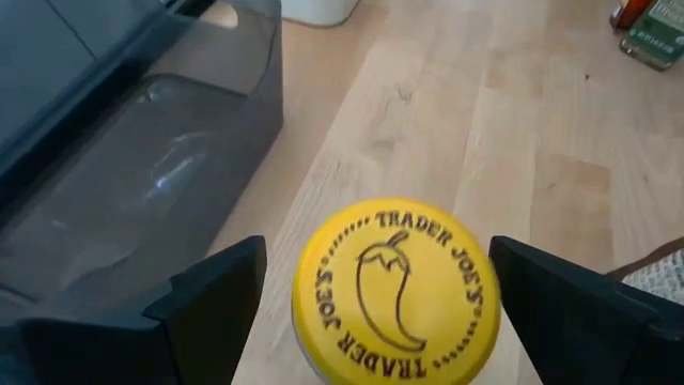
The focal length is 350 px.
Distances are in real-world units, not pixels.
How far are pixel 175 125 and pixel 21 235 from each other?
109 mm

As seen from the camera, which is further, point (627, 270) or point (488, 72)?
point (488, 72)

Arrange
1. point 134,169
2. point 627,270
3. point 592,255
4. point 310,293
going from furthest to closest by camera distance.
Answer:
point 134,169
point 592,255
point 627,270
point 310,293

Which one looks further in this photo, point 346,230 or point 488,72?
point 488,72

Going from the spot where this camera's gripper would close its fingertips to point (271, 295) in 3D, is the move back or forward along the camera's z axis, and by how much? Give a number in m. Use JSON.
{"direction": "forward", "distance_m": 0.073}

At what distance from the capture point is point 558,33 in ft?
1.001

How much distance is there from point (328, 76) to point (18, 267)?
0.750 ft

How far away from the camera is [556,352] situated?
0.252 feet

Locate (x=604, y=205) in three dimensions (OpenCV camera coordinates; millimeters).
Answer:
(163, 6, 215)

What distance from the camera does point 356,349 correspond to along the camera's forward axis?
0.237 feet

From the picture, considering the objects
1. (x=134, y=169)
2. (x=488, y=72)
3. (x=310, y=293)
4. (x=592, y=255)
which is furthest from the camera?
(x=488, y=72)

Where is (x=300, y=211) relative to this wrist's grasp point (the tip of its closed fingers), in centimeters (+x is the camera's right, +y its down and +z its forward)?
(-3.7, -1.0, 10.0)

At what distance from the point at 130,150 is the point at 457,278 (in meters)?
0.233

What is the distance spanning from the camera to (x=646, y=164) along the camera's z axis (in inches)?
9.14

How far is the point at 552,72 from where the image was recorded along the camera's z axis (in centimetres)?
27.9

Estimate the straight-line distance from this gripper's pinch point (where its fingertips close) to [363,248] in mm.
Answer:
28

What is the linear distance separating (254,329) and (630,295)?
0.154 meters

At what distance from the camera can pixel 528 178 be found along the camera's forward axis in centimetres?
22.5

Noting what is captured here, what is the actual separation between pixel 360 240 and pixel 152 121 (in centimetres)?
22.3

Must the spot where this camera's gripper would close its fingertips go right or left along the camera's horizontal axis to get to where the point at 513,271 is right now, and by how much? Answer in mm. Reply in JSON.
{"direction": "right", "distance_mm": 35}

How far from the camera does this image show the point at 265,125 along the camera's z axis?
0.210 meters

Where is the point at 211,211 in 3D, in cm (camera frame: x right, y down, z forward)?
(-7.0, 0.8, 18.0)

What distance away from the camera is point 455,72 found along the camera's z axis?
276 mm

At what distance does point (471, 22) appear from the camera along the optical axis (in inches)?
12.27

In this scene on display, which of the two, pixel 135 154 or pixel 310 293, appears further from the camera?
pixel 135 154

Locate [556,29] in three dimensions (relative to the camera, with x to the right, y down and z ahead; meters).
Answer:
(0.191, -0.150, 0.309)

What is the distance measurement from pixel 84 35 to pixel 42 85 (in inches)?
1.61
